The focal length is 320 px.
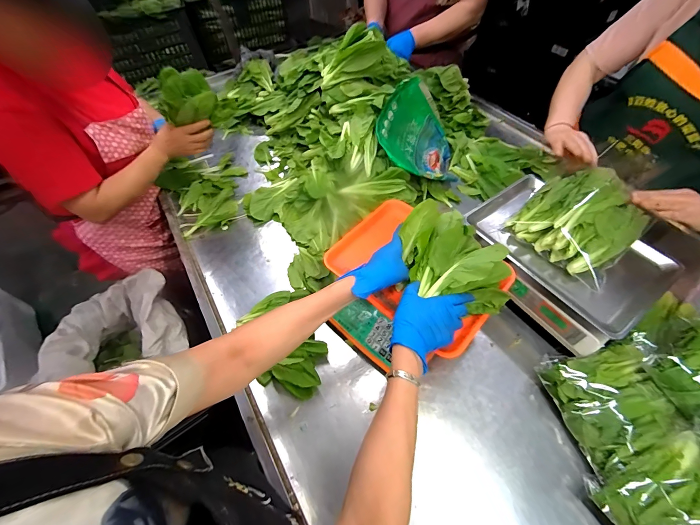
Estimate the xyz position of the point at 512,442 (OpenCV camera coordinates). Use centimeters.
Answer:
(27.7, 30.6, 54.1)

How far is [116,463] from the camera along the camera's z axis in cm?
23.8

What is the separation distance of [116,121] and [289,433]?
793mm

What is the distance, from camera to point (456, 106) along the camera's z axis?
1.067m

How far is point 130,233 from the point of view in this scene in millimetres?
882

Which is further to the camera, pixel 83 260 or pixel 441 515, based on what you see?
pixel 83 260

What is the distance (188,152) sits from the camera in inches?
31.97

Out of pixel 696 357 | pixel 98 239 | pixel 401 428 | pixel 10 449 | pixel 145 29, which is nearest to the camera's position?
pixel 10 449

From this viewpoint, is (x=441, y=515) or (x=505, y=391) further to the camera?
(x=505, y=391)

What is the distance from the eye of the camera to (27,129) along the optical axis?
0.607 metres

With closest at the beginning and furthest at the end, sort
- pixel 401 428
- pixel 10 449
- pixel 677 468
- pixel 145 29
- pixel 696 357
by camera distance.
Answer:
pixel 10 449 < pixel 401 428 < pixel 677 468 < pixel 696 357 < pixel 145 29

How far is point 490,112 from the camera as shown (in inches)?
44.22

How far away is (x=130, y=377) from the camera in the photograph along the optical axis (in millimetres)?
280

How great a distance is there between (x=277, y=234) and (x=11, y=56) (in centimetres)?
61.1

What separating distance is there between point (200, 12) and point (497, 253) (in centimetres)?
177.0

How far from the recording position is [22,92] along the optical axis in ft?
2.029

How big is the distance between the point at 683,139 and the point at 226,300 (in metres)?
1.062

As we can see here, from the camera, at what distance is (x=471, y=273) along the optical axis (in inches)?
19.93

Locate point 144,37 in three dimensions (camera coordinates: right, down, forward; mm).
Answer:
(-953, -1039, 1468)

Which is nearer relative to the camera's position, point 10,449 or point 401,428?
point 10,449

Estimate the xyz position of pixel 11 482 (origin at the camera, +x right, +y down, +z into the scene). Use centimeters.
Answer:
(-19.3, 12.5, 18.1)

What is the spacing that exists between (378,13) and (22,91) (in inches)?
45.61

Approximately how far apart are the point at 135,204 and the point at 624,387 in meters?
1.123
